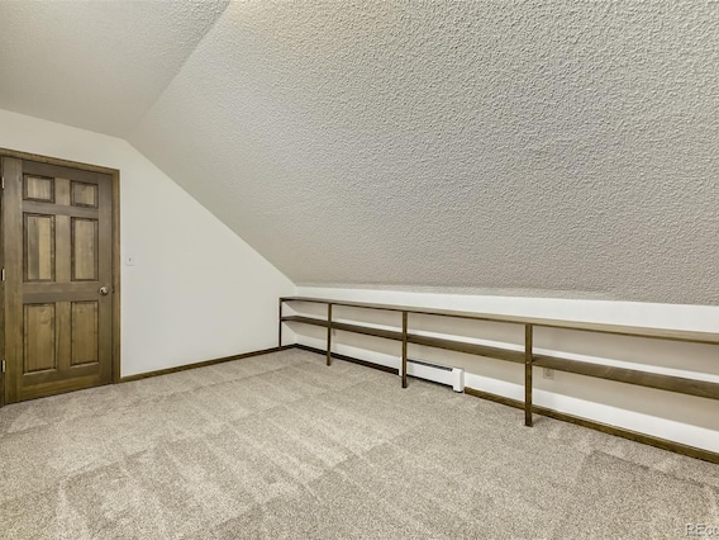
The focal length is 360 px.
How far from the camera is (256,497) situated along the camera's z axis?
1.74 meters

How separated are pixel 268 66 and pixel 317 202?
1.10m

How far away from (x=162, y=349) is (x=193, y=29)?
2.95 metres

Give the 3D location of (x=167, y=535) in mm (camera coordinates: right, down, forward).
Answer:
(-789, 1090, 1500)

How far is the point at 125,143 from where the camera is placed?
348 centimetres

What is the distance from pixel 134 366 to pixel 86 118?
224 centimetres

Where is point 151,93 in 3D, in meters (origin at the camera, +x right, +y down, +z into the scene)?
(-1.48, -1.26, 2.59)

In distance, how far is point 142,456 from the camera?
211cm

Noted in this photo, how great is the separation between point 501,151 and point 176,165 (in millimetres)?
2969

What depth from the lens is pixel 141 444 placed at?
7.43 ft

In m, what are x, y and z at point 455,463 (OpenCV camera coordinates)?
(0.53, 1.08, 2.03)

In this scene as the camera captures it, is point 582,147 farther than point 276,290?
No

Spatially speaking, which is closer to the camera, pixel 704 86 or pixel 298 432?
pixel 704 86

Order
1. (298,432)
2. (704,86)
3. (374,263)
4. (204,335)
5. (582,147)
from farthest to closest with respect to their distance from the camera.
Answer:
(204,335)
(374,263)
(298,432)
(582,147)
(704,86)

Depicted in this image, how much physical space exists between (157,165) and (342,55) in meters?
2.71

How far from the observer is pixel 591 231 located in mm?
1997

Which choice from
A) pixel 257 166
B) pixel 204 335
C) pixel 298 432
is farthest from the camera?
pixel 204 335

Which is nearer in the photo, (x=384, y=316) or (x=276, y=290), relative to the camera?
(x=384, y=316)

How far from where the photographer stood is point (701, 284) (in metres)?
2.01

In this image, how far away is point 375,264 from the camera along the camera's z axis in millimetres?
3403

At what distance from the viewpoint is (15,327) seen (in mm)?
2921

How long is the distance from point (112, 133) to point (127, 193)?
0.53m

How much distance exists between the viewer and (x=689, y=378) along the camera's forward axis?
2.15m
